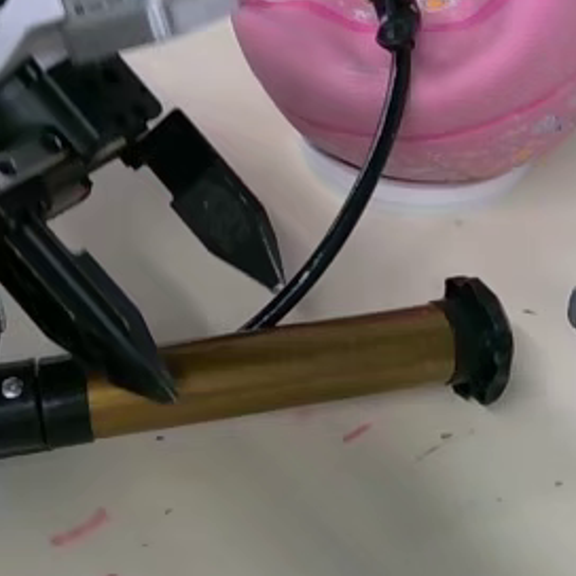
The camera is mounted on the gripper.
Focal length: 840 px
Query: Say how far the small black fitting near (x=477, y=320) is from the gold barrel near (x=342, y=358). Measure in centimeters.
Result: Approximately 5.0 centimeters.
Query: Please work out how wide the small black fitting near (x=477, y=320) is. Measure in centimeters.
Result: Approximately 1.9 centimeters.
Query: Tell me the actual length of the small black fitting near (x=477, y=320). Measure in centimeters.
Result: Approximately 4.5 centimeters.
